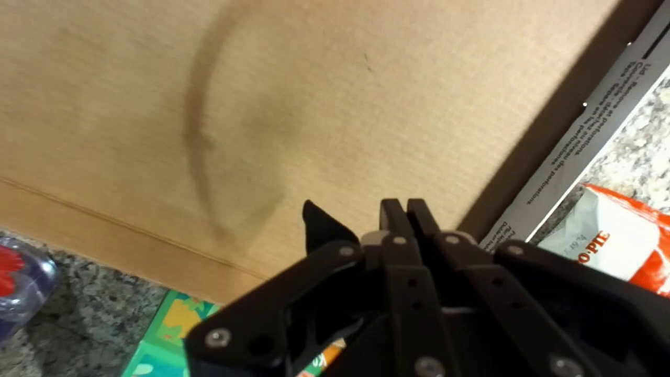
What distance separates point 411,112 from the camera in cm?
26.1

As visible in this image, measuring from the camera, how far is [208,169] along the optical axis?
0.28 m

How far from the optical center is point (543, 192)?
0.27 m

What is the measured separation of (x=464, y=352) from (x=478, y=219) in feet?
0.75

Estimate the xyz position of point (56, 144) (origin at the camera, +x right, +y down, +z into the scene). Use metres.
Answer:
(-0.195, -0.031, 0.267)

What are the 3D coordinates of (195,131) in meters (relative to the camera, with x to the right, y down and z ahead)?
(-0.098, -0.040, 0.265)

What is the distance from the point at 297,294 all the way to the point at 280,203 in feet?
0.63

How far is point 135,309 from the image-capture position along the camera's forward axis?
0.33 metres

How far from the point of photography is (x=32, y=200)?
26.9cm

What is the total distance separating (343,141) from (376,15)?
0.08 m

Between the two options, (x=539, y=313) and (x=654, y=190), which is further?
(x=654, y=190)

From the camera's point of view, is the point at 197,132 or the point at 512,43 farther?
the point at 197,132

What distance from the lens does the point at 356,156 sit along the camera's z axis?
0.27 meters

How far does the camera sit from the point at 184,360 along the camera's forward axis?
0.254ft

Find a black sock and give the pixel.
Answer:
[325,226]

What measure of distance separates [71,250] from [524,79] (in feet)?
1.05

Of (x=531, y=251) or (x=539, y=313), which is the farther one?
(x=531, y=251)

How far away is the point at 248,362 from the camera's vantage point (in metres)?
0.09
